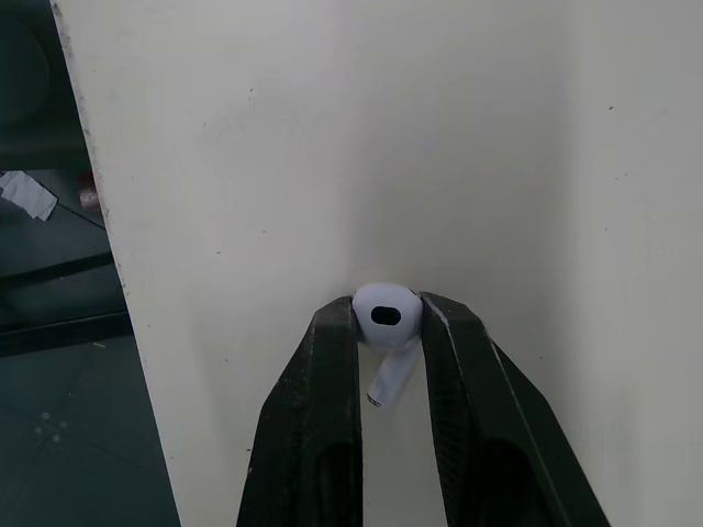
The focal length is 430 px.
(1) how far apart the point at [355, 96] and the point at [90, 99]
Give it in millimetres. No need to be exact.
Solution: 57mm.
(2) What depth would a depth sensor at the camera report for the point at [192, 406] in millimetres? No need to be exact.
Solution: 113mm.
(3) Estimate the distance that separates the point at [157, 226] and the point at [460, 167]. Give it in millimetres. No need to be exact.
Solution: 71mm.
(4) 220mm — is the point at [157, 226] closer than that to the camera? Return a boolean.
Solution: True
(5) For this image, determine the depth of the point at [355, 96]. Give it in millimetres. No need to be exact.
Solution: 92mm.
